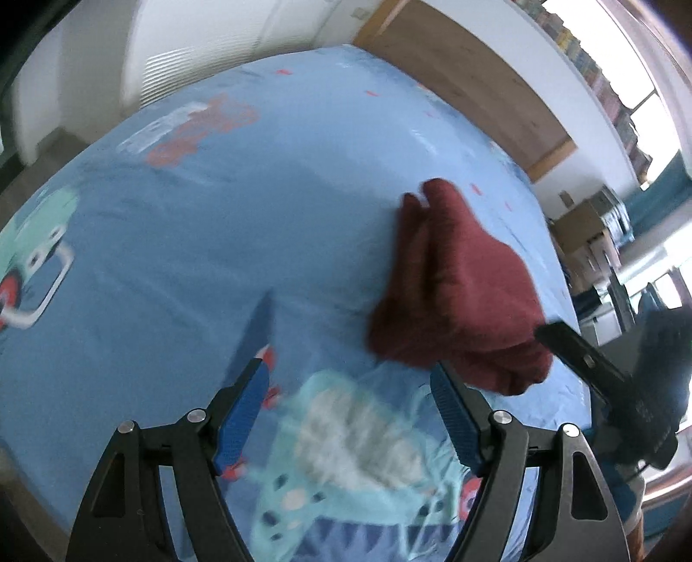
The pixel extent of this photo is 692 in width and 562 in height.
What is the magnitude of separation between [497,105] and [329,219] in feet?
6.160

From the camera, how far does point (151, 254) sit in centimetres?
16.8

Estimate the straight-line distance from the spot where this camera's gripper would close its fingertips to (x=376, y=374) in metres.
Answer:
0.103

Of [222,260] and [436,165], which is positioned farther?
[436,165]

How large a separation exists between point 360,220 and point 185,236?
179 millimetres

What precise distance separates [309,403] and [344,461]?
5.5 cm

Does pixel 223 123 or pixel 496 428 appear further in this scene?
pixel 223 123

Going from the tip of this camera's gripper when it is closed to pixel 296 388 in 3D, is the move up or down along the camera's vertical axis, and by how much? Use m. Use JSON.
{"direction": "down", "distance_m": 0.037}

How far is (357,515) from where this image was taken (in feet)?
0.515

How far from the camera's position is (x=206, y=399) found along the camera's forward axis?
0.150 metres

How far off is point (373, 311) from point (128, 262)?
0.723 feet

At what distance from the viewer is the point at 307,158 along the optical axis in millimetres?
290

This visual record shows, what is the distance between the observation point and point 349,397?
0.200 meters

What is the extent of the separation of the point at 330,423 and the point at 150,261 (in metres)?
0.188

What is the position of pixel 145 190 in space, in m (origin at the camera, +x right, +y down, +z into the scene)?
(-0.189, -0.093, 0.183)

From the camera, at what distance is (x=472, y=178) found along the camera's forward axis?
1.829ft

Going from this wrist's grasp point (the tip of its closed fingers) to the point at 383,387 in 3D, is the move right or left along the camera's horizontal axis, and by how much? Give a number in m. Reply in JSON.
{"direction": "right", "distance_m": 0.032}

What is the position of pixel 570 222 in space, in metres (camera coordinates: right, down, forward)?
(1.889, -0.573, 1.605)

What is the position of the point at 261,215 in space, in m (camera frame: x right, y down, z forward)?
(-0.078, -0.068, 0.229)

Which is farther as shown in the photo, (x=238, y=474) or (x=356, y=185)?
(x=356, y=185)

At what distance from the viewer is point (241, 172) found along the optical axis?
9.37 inches

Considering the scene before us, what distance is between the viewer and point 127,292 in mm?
148

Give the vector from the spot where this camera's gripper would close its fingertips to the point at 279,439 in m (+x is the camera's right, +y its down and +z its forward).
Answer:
(-0.048, 0.069, 0.031)

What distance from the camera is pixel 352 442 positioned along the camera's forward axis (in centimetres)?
18.3

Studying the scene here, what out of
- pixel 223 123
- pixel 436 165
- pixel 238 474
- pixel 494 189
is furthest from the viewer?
pixel 494 189

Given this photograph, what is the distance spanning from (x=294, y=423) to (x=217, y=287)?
11.5 cm

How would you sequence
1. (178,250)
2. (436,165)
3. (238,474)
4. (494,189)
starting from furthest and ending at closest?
(494,189)
(436,165)
(178,250)
(238,474)
